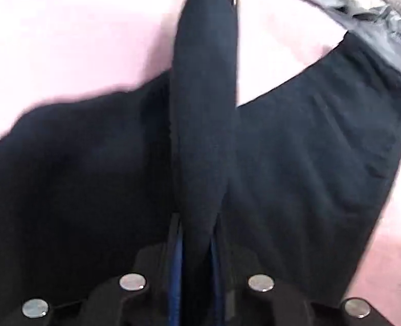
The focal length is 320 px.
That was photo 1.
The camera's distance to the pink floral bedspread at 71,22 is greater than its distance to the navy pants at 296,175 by 4.3 centimeters.
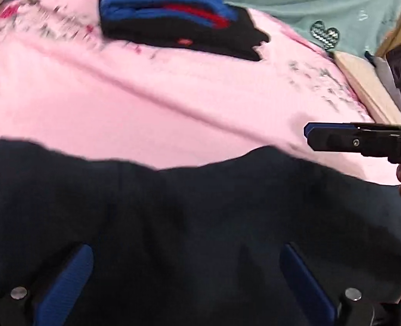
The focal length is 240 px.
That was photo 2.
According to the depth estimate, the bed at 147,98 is 23.5 centimeters from the camera.
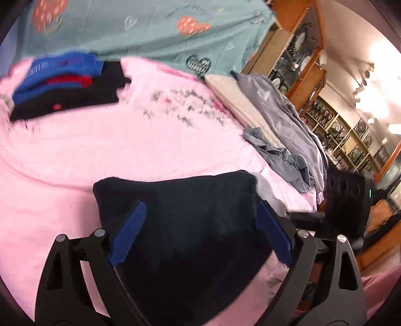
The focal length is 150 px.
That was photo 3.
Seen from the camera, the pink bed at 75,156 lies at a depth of 18.3 centimeters.
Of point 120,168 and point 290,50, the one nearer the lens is point 120,168.
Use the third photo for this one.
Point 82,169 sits 17.9 centimeters from the camera.
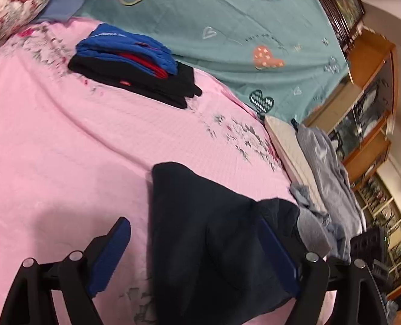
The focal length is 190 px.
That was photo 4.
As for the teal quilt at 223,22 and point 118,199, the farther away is the teal quilt at 223,22.
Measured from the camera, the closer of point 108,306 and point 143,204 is point 108,306.
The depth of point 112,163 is 20.9 centimeters.
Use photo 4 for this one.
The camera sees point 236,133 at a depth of 54.6 centimeters.
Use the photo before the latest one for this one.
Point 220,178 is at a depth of 21.4 centimeters.
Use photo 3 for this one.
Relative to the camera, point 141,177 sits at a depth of 22.6 centimeters.
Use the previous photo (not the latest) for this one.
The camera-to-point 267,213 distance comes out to 9.9 centimeters.
